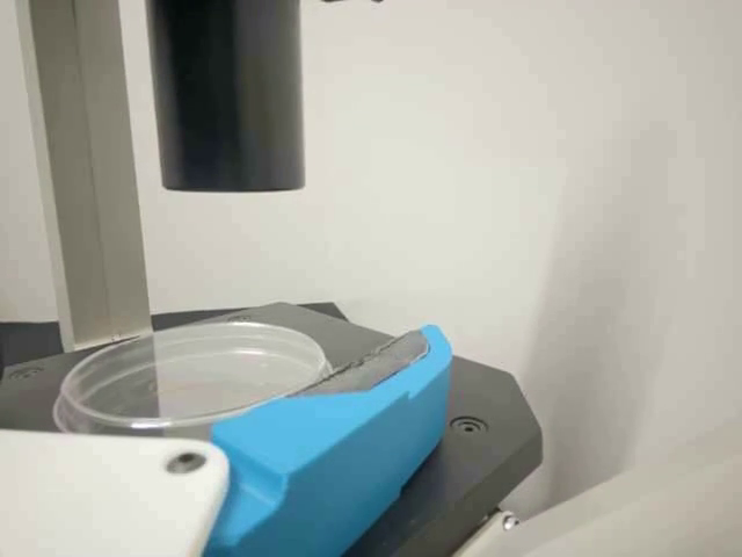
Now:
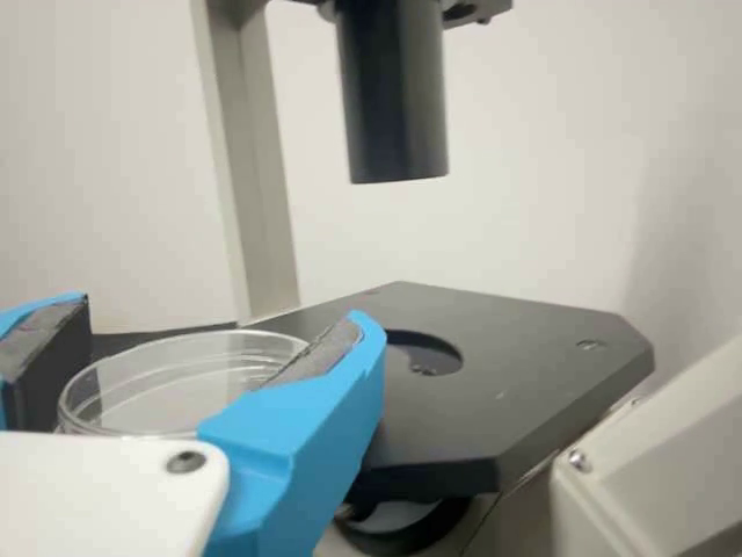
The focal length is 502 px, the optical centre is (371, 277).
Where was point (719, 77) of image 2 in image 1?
[645, 87]
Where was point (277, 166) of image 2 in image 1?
[112, 156]
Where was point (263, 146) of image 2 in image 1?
[90, 130]
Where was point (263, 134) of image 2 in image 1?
[90, 113]
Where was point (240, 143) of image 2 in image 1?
[54, 124]
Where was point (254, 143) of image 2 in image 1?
[75, 125]
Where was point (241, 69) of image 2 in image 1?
[56, 26]
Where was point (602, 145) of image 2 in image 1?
[523, 152]
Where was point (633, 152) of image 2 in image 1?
[554, 162]
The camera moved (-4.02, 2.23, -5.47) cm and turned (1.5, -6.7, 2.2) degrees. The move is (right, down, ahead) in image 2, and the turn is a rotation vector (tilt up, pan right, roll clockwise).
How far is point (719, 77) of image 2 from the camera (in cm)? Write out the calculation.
Match in image 1: (645, 87)
Lens distortion: small
Corrected for the turn = (645, 87) rotated by (-1.5, 6.7, -2.2) degrees = (715, 76)
Disparity in x = 715 - 719 = -4 px, too small to triangulate
Depth ≈ 45.2 cm
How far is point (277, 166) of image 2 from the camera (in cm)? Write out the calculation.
Match in image 1: (112, 156)
Lens distortion: small
Corrected for the turn = (112, 156) rotated by (-1.5, 6.7, -2.2) degrees = (180, 184)
Disparity in x = 180 - 277 = -97 px
Pixels from centre = 180 - 371 = -191 px
Depth = (focal length × move right - pixels from centre × move ahead) / disparity = (502 × (-4.02) - (-191) × (-5.47)) / (-97) = (-2018.04 - 1044.77) / (-97) = -3062.81 / (-97) = 31.6 cm
